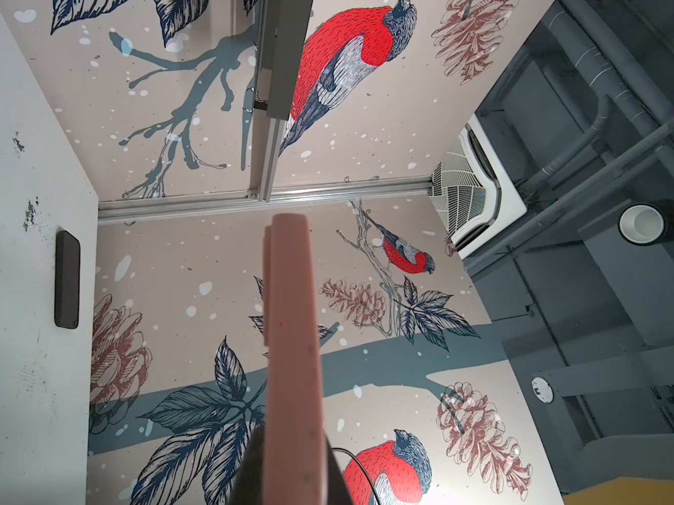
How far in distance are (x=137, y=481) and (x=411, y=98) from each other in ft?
3.101

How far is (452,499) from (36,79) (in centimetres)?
107.4

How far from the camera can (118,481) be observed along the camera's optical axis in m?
0.614

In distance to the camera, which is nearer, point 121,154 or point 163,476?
point 163,476

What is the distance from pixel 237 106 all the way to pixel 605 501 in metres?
1.964

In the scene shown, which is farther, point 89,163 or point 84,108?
point 89,163

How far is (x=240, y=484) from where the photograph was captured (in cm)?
7.1

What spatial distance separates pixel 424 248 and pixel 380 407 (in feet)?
1.397

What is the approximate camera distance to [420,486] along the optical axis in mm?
762

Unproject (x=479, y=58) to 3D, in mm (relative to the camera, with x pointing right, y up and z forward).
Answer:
(299, 392, 794)

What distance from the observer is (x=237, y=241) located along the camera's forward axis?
0.879 metres

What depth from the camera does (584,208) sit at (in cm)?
212.1

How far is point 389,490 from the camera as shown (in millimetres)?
742

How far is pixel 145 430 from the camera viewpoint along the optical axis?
65.8cm

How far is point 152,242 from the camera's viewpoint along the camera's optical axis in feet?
2.674

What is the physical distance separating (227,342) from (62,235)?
38.9cm

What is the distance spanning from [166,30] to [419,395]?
0.846 metres

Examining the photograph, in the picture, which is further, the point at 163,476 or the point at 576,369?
the point at 576,369

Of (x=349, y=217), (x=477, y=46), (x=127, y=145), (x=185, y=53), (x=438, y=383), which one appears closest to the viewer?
(x=185, y=53)

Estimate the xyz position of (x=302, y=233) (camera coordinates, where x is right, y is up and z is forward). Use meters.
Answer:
(-0.009, 0.005, 0.089)

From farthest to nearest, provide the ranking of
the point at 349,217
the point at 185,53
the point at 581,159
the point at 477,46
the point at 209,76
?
the point at 581,159, the point at 349,217, the point at 477,46, the point at 209,76, the point at 185,53

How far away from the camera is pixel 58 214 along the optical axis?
1.725 feet

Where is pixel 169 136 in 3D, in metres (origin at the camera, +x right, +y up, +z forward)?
(-0.360, 0.233, 0.693)
